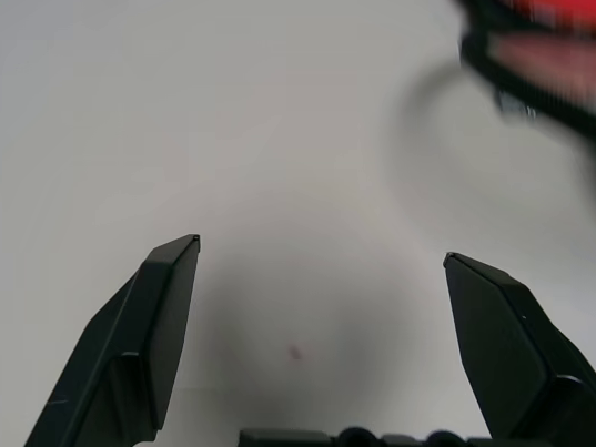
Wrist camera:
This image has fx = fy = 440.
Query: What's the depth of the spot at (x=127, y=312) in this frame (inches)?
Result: 3.4 in
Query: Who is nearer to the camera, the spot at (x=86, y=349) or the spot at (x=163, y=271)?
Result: the spot at (x=86, y=349)
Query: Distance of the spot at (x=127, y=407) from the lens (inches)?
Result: 3.2 in
